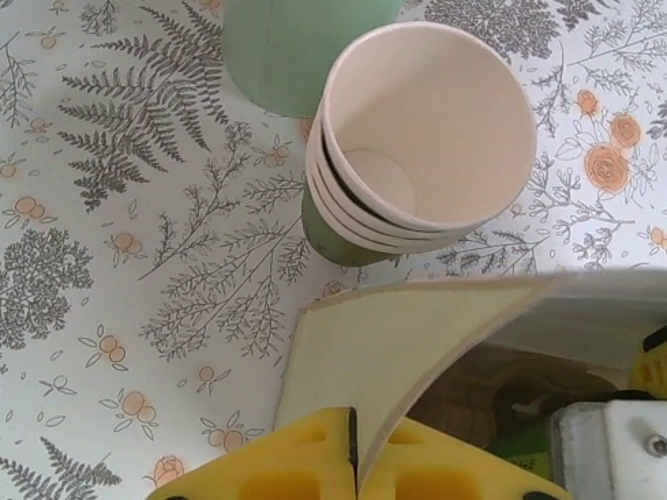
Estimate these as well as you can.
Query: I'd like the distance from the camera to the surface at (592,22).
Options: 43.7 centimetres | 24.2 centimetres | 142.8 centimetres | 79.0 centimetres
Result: 43.7 centimetres
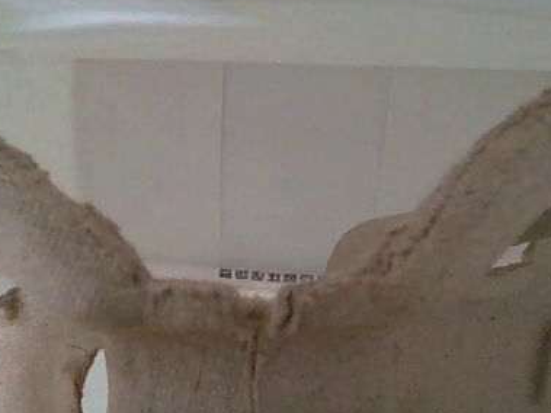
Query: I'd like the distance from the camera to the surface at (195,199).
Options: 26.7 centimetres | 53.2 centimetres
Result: 26.7 centimetres
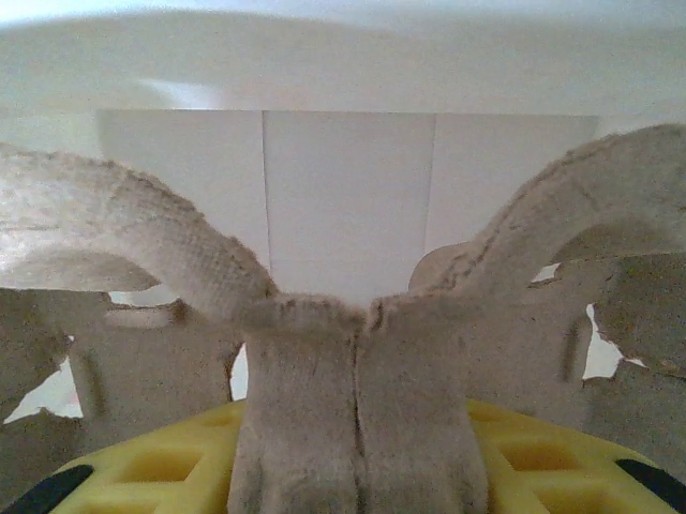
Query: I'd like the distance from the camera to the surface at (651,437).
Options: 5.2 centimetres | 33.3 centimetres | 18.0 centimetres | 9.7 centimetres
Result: 9.7 centimetres
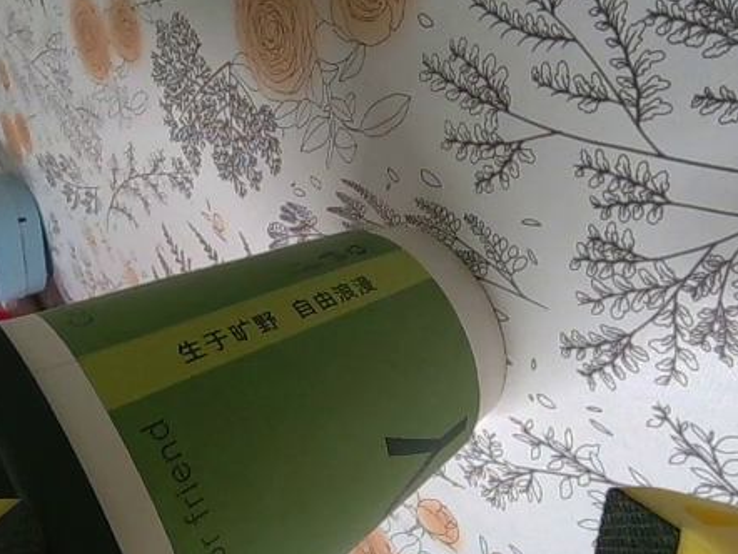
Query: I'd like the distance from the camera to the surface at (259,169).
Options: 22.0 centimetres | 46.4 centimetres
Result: 22.0 centimetres
